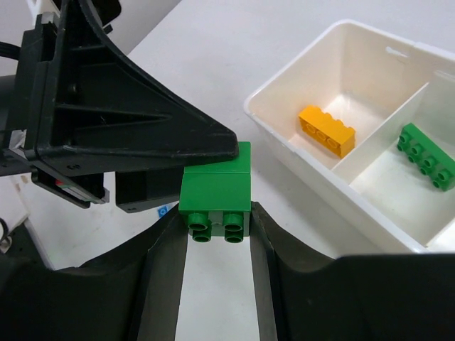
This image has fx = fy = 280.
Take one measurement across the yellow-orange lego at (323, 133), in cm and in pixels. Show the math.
Real size ≈ 3.1 cm
Edges: (318, 141), (334, 119)
Size in pixels = sqrt((334 - 318)^2 + (141 - 119)^2) = 27 px
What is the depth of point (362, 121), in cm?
32.2
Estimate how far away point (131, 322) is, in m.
0.064
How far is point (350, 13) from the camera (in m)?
0.409
